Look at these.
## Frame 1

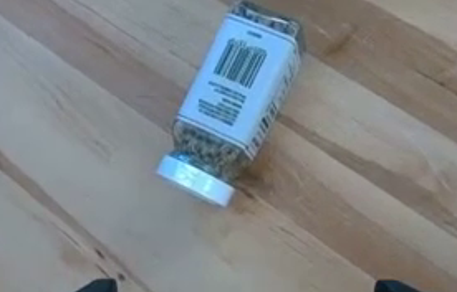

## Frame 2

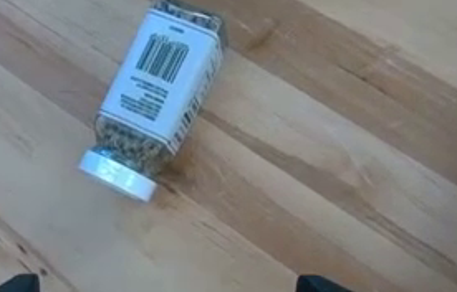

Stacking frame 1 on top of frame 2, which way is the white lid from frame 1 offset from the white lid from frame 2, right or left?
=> right
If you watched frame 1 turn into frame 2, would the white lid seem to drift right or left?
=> left
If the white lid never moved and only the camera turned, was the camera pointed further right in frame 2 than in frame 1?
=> yes
